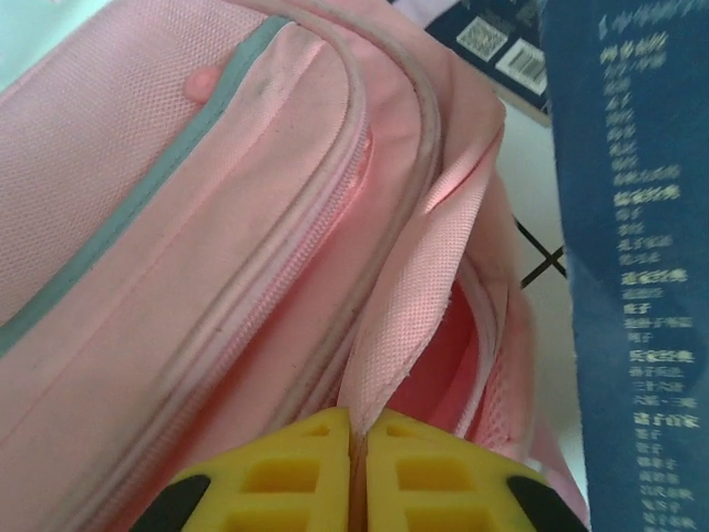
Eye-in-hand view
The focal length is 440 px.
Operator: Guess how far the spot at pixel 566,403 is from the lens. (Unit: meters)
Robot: Close to 0.215 m.
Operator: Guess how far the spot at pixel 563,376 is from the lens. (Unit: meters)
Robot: Close to 0.219 m.
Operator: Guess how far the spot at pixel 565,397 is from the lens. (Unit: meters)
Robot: Close to 0.216 m.
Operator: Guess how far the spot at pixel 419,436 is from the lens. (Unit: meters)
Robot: Close to 0.077 m.
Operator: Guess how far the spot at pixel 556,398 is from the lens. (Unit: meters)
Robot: Close to 0.215 m.
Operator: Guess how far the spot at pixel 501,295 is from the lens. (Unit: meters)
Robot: Close to 0.136 m.
